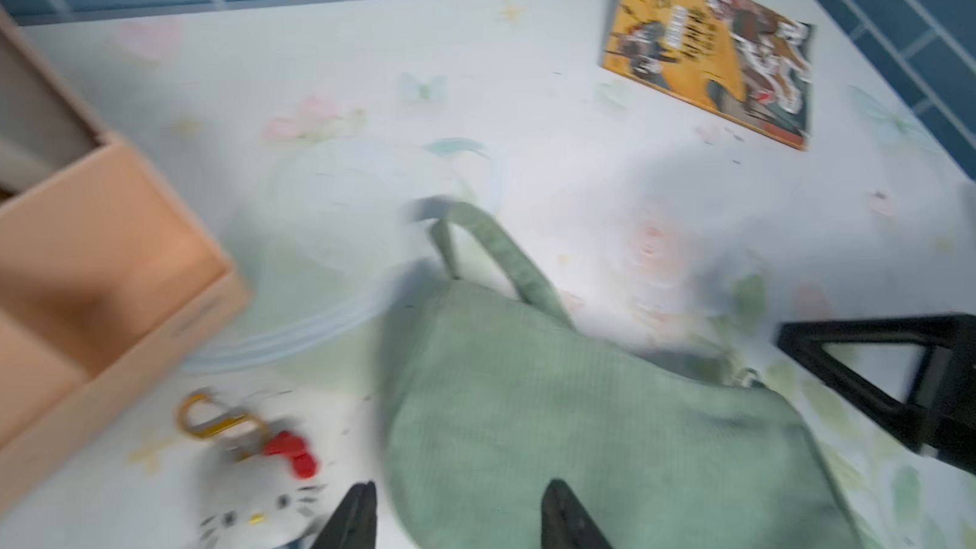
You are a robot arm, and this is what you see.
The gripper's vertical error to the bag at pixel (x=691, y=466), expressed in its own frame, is 0.106 m down.
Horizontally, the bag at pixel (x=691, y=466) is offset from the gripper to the right.
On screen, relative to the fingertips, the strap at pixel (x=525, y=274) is higher.
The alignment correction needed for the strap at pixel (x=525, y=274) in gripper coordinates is 0.052 m to the right and 0.064 m down.
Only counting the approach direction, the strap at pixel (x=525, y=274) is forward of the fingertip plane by 0.210 m.
